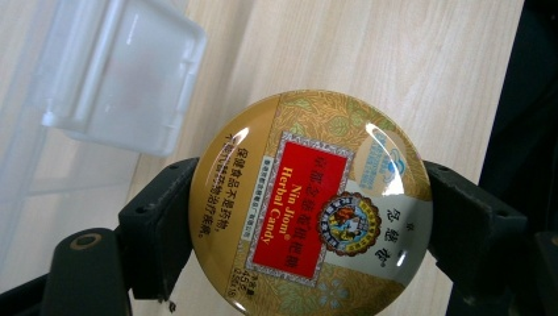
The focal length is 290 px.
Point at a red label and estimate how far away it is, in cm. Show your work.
Location: (311, 170)
Edges: (282, 270), (317, 149)
Size in pixels = √((317 - 282)² + (270 - 149)²) = 126 px
Real size ≈ 3.4 cm
Distance from the camera = focal length · real size / size in pixels = 290 · 3.4 / 126 = 7.8 cm
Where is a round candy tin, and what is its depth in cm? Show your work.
Location: (311, 204)
Edges: (190, 203), (431, 203)
Size in pixels = 431 - 190 = 241 px
Real size ≈ 6.7 cm
Distance from the camera = focal length · real size / size in pixels = 290 · 6.7 / 241 = 8.1 cm
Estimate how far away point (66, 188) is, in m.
0.195
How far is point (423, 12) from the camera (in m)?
0.203
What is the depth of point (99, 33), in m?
0.107
